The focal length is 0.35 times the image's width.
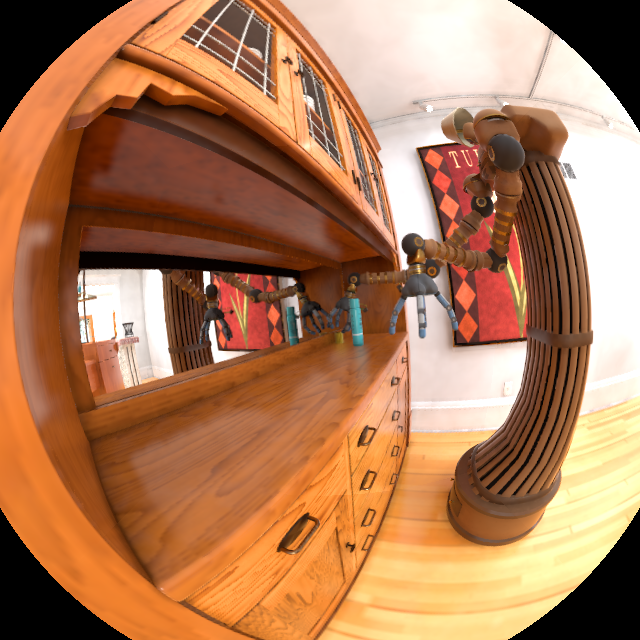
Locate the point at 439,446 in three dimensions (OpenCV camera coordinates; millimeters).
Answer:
(899, 952, 1329)

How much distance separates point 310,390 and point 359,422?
15.3 centimetres

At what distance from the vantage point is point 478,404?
1.355 metres

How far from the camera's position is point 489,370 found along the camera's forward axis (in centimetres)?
132.1

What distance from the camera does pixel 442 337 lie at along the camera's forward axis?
148.9 centimetres

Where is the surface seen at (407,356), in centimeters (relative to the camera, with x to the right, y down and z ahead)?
(58.1, 24.2, 139.4)

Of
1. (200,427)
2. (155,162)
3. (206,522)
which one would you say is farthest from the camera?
(200,427)

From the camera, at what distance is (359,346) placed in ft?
3.609

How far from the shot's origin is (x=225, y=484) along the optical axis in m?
0.219

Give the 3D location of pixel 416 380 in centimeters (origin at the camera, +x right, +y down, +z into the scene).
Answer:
(76.1, 47.7, 160.8)

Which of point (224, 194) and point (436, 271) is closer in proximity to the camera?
point (224, 194)

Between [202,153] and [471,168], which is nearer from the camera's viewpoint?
[202,153]

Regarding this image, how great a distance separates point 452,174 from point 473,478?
1.940 metres

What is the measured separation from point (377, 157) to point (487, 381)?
6.107ft

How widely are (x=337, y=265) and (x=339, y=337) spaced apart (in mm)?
527

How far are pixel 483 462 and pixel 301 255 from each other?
1351 millimetres

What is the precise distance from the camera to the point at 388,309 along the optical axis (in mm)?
1428

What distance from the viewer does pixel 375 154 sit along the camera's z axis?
124.9 centimetres

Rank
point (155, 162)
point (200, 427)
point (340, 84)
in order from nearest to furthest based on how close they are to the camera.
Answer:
point (155, 162), point (200, 427), point (340, 84)

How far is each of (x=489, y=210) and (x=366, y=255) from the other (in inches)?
32.10

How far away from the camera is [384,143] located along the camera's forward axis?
4.861ft

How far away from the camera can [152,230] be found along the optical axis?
1.441ft

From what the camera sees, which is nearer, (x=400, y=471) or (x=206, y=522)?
(x=206, y=522)
